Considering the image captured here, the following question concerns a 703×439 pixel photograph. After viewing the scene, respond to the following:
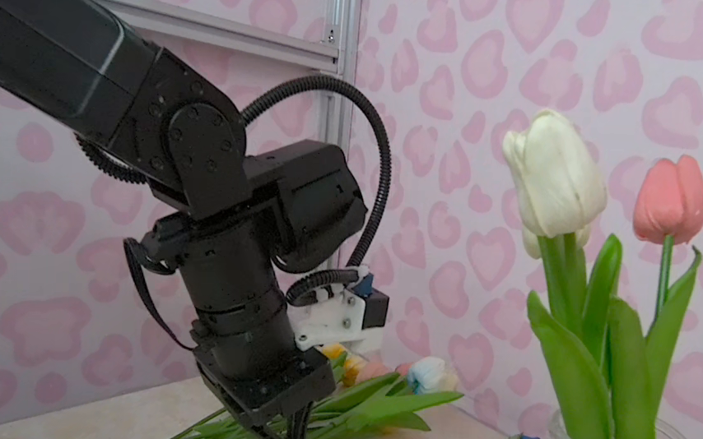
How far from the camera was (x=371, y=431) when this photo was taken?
1.969ft

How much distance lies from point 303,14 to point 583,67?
40.0 centimetres

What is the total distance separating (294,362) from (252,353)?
1.36 inches

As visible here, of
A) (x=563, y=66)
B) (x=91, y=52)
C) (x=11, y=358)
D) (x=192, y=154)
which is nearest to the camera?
(x=91, y=52)

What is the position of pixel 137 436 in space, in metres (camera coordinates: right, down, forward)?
(-0.212, 0.208, 0.564)

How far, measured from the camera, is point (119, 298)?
0.722m

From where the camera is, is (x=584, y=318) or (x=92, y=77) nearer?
(x=584, y=318)

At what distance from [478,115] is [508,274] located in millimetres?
189

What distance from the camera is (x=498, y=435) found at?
0.614 meters

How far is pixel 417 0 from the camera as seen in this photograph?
767 millimetres

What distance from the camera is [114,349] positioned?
0.724m

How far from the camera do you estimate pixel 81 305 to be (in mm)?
696

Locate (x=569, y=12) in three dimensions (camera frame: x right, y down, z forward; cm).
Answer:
(23.9, -20.6, 60.8)

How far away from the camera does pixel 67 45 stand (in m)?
0.286

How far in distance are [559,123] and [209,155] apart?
0.623 ft

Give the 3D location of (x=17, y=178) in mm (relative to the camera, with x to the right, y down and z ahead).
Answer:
(-343, -33, 640)

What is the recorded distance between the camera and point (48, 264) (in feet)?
2.189

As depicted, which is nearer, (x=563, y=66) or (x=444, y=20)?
(x=563, y=66)

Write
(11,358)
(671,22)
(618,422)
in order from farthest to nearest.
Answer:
(11,358), (671,22), (618,422)

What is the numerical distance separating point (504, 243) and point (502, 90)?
6.71 inches

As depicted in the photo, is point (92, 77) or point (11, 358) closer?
point (92, 77)

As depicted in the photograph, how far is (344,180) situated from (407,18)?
45.6cm

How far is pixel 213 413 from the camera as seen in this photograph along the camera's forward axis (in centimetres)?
60.3
